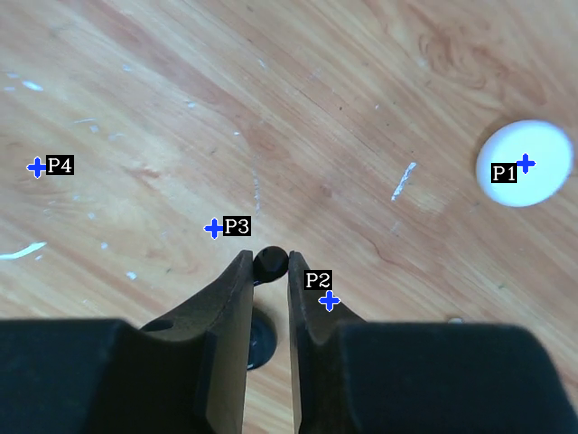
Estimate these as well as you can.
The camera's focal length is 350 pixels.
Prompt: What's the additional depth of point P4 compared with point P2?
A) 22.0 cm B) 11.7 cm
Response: B)

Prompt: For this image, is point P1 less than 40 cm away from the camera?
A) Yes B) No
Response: A)

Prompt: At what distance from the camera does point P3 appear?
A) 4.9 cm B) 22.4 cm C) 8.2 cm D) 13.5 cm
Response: B)

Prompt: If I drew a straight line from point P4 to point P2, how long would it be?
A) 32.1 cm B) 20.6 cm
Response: B)

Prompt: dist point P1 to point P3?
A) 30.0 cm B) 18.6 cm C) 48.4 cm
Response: B)

